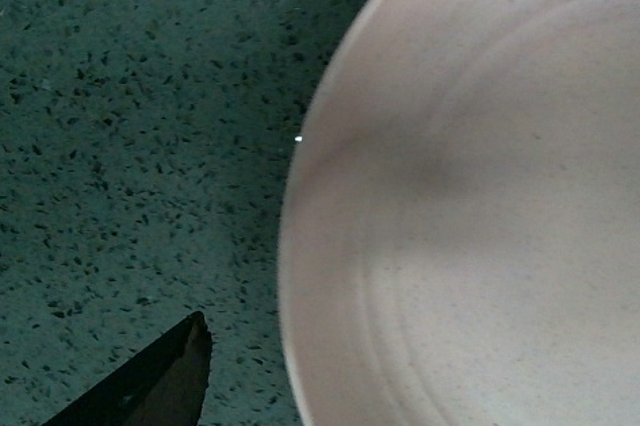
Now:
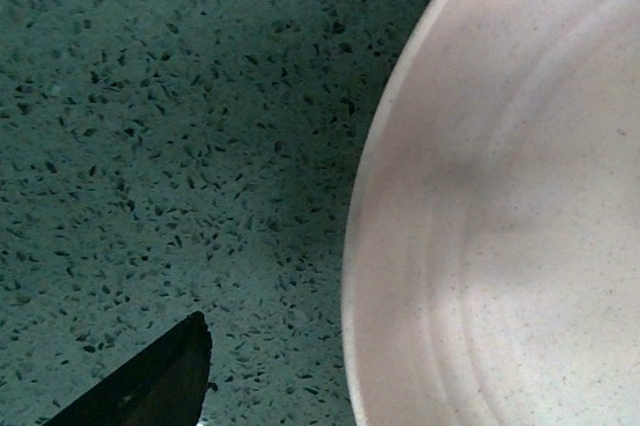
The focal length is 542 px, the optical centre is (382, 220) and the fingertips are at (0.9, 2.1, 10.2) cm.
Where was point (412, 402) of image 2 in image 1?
[347, 370]
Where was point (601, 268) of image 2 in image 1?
[520, 255]
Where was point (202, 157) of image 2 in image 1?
[170, 146]
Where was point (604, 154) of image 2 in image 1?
[521, 154]
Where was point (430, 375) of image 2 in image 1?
[365, 347]
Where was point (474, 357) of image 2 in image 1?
[406, 332]
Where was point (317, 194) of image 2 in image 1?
[270, 182]
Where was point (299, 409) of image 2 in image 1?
[247, 378]
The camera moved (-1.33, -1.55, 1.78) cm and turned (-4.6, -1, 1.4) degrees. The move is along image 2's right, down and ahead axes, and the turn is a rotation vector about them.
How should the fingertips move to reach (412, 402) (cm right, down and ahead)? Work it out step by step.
Same point in image 1: (347, 370)
Lens distortion: small
Without the rotation = (347, 370) rotated by (4.6, 1, -1.4) degrees = (360, 325)
Shift in y = 325 − 402 = -77 px
Pixels from centre = 325 − 220 = 105 px
Depth = (focal length × move down − pixels from centre × move ahead) ÷ shift = (542 × (-1.55) − 105 × 1.78) ÷ (-77) = (-840.1 − 186.9) ÷ (-77) = -1027 ÷ (-77) = 13.3 cm
Right of the camera = (x − centre x) × depth ÷ focal length = (412 − 382) × 13.3 ÷ 542 = 0.7 cm
Down from the camera = (y − centre y) × depth ÷ focal length = (402 − 220) × 13.3 ÷ 542 = 4.5 cm
Offset = (right, down, depth) − fingertips = (0.7, 4.5, 13.3) − (0.9, 2.1, 10.2) = (-0.2, 2.4, 3.1) cm
Between the fingers? no
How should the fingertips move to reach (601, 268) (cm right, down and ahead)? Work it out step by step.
Same point in image 1: (520, 255)
Lens distortion: small
Without the rotation = (520, 255) rotated by (4.6, 1, -1.4) degrees = (530, 208)
Shift in x = 530 − 601 = -71 px
Pixels from centre = 530 − 382 = 148 px
Depth = (focal length × move right − pixels from centre × move ahead) ÷ shift = (542 × (-1.33) − 148 × 1.78) ÷ (-71) = (-720.86 − 263.44) ÷ (-71) = -984.3 ÷ (-71) = 13.9 cm
Right of the camera = (x − centre x) × depth ÷ focal length = (601 − 382) × 13.9 ÷ 542 = 5.6 cm
Down from the camera = (y − centre y) × depth ÷ focal length = (268 − 220) × 13.9 ÷ 542 = 1.2 cm
Offset = (right, down, depth) − fingertips = (5.6, 1.2, 13.9) − (0.9, 2.1, 10.2) = (4.7, -0.9, 3.7) cm
Between the fingers? no
